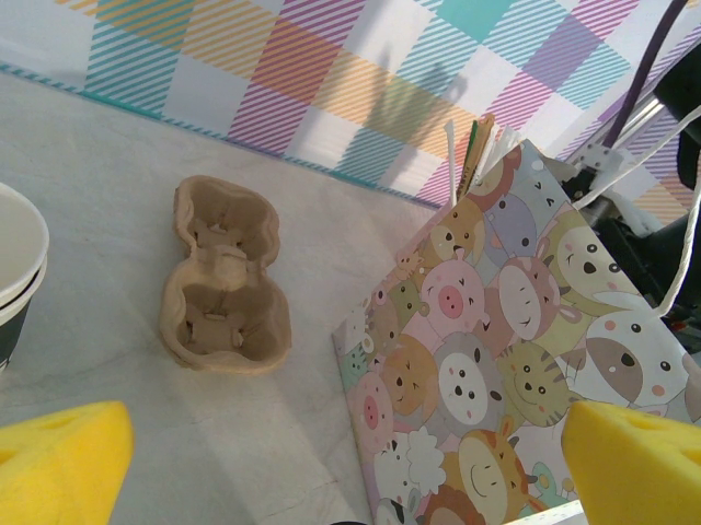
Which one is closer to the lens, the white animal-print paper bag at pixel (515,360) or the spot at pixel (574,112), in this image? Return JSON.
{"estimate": "white animal-print paper bag at pixel (515,360)"}
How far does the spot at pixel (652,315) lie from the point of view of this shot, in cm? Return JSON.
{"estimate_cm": 20.8}
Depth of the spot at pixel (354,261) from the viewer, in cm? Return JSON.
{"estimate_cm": 55.8}
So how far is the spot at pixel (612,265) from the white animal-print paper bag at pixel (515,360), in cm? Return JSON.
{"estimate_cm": 8.2}
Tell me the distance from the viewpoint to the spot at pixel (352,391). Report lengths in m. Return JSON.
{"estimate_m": 0.408}
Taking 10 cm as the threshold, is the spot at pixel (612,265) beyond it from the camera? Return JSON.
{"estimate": true}
